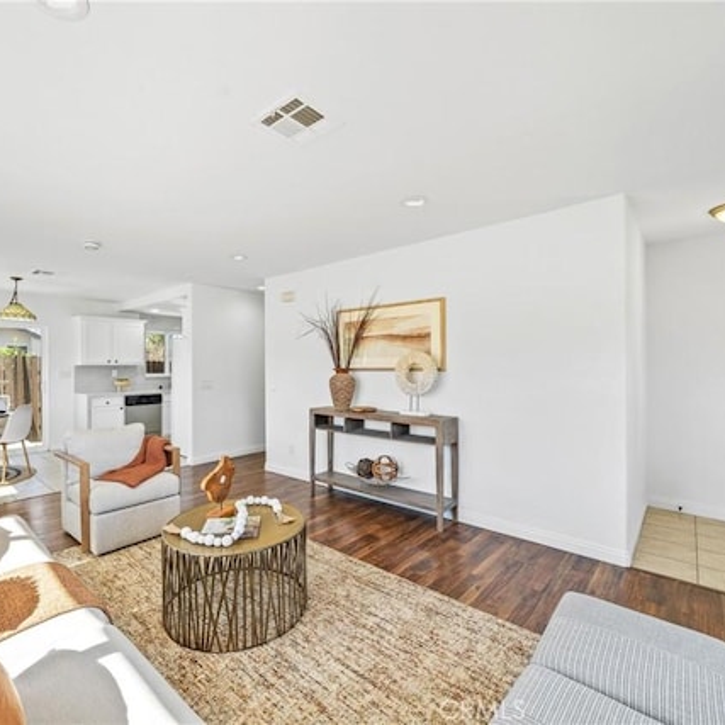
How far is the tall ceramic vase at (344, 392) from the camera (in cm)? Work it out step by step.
Edges: (342, 370), (342, 410)
Actual size ≈ 39.4 cm
Size in the image = 410 - 370 = 40 px
Focal length ≈ 430 px
Distance from the camera = focal length × actual size / size in the image = 430 × 39.4 / 40 = 423.6 cm
